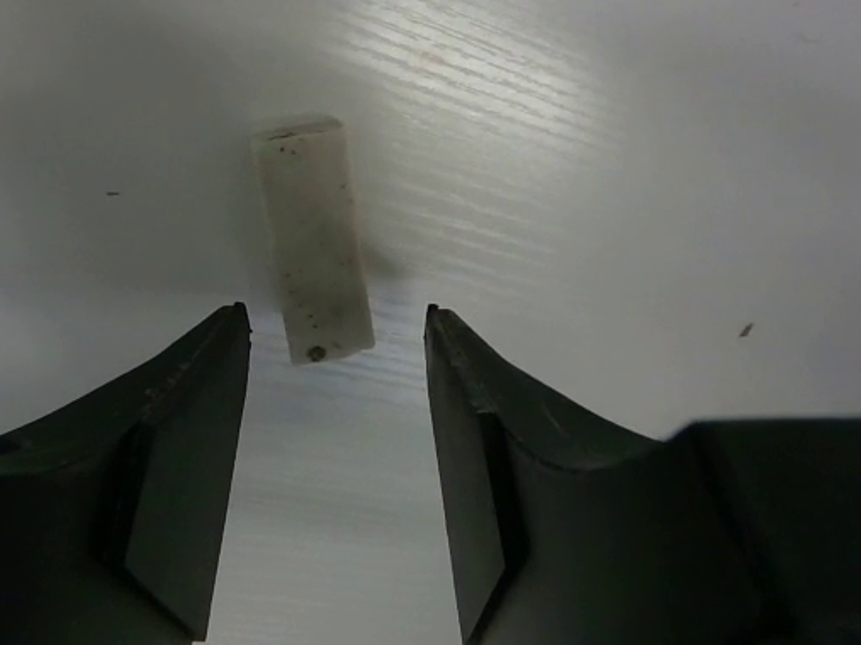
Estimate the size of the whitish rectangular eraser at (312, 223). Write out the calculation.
Real size: about 5.5 cm
Edge pixels: (296, 126), (334, 357)
Size in pixels = sqrt((334 - 296)^2 + (357 - 126)^2) = 234 px
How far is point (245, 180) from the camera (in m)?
0.15
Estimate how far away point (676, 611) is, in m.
0.04
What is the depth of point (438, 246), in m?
0.16
